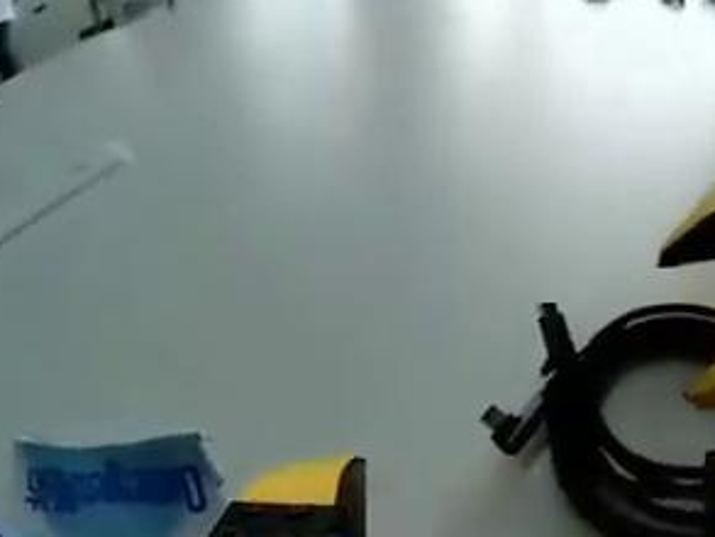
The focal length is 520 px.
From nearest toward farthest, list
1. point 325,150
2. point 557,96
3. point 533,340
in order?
point 533,340 < point 325,150 < point 557,96

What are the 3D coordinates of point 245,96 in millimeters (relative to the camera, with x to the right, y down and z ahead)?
(-109, -151, 446)

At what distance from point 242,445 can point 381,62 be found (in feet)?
1.296

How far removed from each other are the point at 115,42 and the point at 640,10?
32.82 inches

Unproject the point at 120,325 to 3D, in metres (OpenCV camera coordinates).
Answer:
(-0.124, 0.030, 0.244)

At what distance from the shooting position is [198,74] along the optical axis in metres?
0.513

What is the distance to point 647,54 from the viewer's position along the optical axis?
0.467m

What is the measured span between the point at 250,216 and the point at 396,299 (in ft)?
0.372

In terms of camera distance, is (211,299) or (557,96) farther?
(557,96)

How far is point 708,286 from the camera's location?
20.9cm

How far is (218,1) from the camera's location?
840 mm

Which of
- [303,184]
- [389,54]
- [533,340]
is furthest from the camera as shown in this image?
[389,54]

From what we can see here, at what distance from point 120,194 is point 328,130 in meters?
0.161

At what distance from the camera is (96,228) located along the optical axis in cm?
31.4

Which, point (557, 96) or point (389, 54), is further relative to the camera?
point (389, 54)

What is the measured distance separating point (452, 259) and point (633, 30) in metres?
0.517

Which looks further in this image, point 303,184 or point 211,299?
point 303,184

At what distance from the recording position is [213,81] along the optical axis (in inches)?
19.16

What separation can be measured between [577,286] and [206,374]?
0.173 meters

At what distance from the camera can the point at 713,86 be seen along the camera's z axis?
0.398m

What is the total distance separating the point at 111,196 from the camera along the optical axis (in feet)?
1.118

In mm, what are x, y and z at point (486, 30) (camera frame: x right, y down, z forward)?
(138, -278, 542)

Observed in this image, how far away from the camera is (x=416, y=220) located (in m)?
0.278
